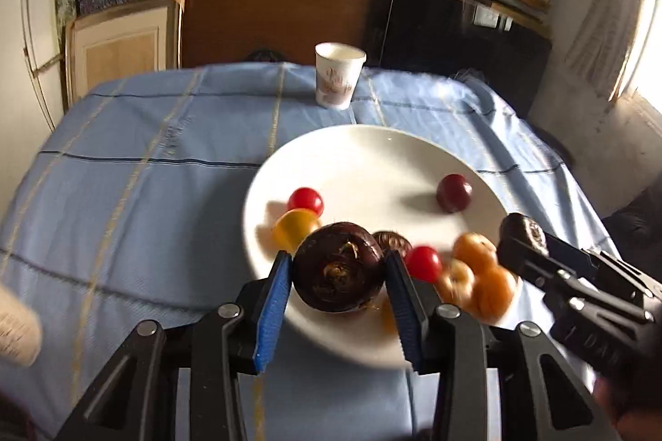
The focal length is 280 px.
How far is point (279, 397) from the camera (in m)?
0.149
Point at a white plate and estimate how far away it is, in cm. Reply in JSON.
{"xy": [365, 154], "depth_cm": 31.5}
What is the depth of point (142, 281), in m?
0.183
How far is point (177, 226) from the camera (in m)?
0.226
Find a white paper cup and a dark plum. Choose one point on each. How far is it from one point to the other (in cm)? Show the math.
White paper cup: pixel (338, 76), depth ≈ 36.6 cm
Dark plum: pixel (452, 192), depth ≈ 26.9 cm
Gap in the image plane ≈ 19.8 cm
Depth gap = 36.6 - 26.9 = 9.7 cm
Straight-line distance = sqrt(gap in the image plane^2 + depth gap^2) = sqrt(19.8^2 + 9.7^2) = 22.0 cm
